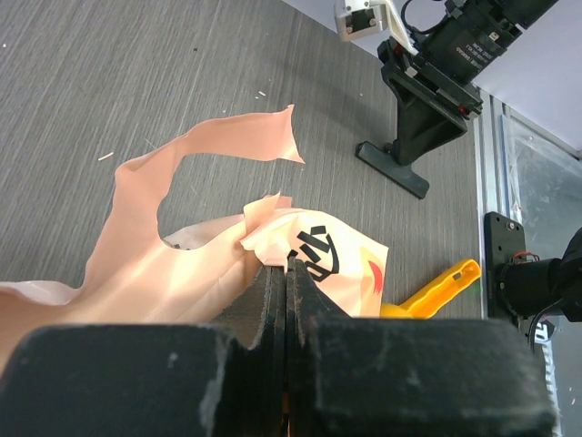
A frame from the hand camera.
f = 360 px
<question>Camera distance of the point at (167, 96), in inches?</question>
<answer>12.1 in</answer>
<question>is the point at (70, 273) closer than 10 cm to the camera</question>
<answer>No</answer>
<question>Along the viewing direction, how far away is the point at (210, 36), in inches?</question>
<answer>13.6 in</answer>
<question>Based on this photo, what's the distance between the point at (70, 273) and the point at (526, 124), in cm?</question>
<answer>66.1 cm</answer>
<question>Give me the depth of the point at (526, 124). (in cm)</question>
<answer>57.9 cm</answer>
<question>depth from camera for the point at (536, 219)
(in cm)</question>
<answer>51.8 cm</answer>
